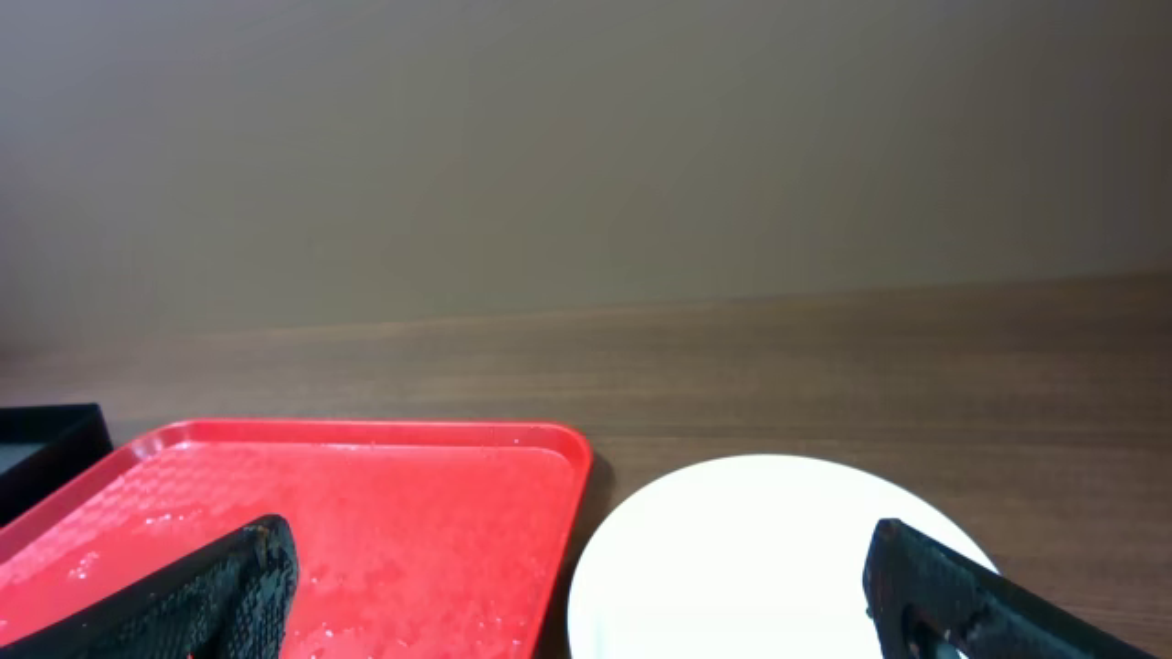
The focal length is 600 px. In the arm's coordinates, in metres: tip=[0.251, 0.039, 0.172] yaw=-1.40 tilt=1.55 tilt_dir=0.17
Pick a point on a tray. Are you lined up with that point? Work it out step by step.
Tray: at (429, 506)
Going straight down, the gripper lands: below the image
Error right in the image: about -0.127 m
Error up in the image: about 0.225 m
Image right, in the arm's axes = (cos(yaw), sin(yaw)) = (cos(-1.40), sin(-1.40)) = (0.170, -0.985)
Image up, in the arm's axes = (-sin(yaw), cos(yaw)) = (0.985, 0.170)
Move = error right * image right + error up * image up = -0.127 * (0.170, -0.985) + 0.225 * (0.985, 0.170) = (0.200, 0.163) m
New position = tip + move = (0.251, 0.039) + (0.200, 0.163) = (0.451, 0.202) m
Distance to move = sqrt(0.200^2 + 0.163^2) = 0.258 m
Lined up (within 0.02 m)? 0.258 >= 0.02, so no
